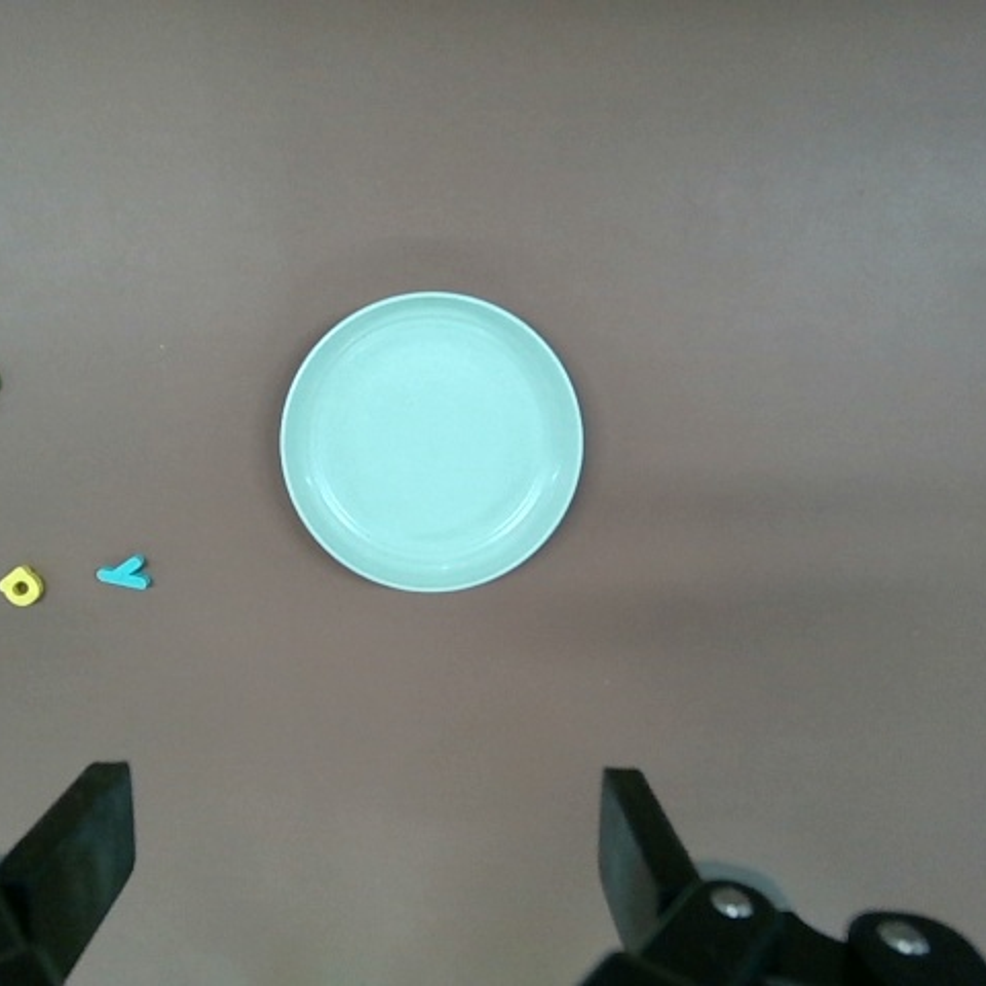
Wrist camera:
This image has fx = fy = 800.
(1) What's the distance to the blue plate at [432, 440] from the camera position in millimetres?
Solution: 544 millimeters
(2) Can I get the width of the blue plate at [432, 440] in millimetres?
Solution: 198 millimeters
